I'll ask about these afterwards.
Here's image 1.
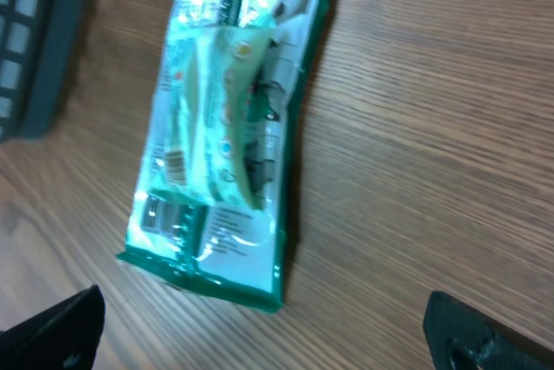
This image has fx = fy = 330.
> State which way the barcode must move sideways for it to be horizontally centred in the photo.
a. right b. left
a
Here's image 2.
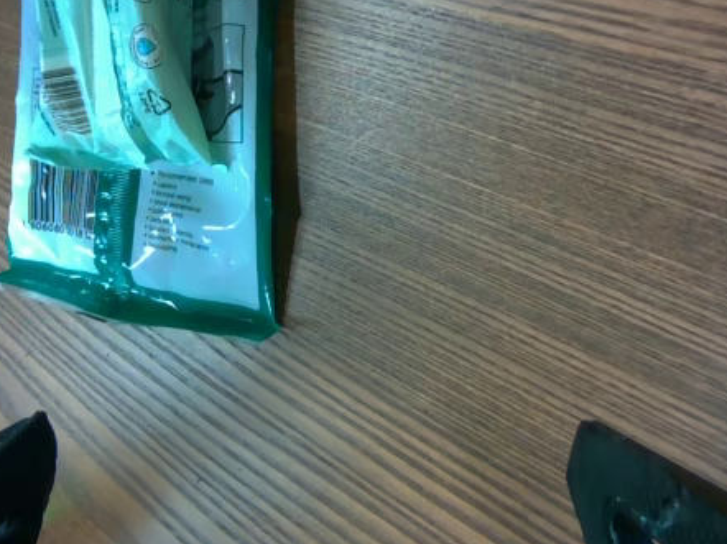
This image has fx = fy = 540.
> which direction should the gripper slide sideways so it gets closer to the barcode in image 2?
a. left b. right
a
